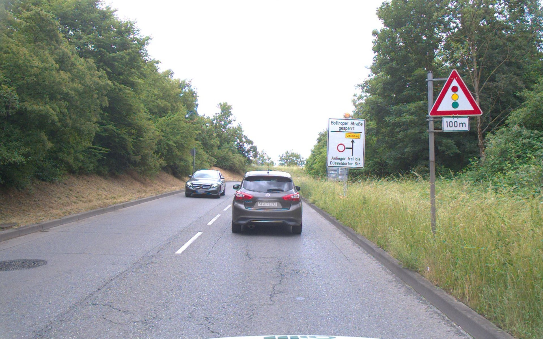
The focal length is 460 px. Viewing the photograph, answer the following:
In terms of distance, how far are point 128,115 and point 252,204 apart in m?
15.2

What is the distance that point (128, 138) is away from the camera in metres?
22.7

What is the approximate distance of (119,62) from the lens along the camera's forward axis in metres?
22.0

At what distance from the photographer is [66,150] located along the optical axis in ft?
59.8

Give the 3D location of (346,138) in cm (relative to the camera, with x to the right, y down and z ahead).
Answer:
(300, -115, 1939)

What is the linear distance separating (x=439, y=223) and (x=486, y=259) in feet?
5.95

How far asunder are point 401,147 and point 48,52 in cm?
2319

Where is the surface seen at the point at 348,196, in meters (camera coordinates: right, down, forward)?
(2.09, 0.81, 13.08)

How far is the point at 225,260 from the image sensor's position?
788 centimetres

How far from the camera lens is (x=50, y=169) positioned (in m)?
17.3

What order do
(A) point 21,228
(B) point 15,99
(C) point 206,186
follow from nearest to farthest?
(A) point 21,228 → (B) point 15,99 → (C) point 206,186

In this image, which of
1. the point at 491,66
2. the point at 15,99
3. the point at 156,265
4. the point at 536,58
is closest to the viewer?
the point at 156,265

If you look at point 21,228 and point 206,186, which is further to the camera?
point 206,186

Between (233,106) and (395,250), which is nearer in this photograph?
(395,250)

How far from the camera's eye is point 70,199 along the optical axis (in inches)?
658

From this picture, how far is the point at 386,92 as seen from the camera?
2924 centimetres

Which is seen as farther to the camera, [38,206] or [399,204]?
[38,206]

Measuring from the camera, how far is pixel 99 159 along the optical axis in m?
22.1

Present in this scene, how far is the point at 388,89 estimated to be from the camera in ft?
92.4

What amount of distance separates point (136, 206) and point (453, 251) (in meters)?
14.0

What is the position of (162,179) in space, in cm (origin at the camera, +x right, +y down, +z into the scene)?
(-826, 89, 3313)

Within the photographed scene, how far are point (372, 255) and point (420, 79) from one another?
19.6 meters

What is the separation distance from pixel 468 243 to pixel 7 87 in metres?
11.1
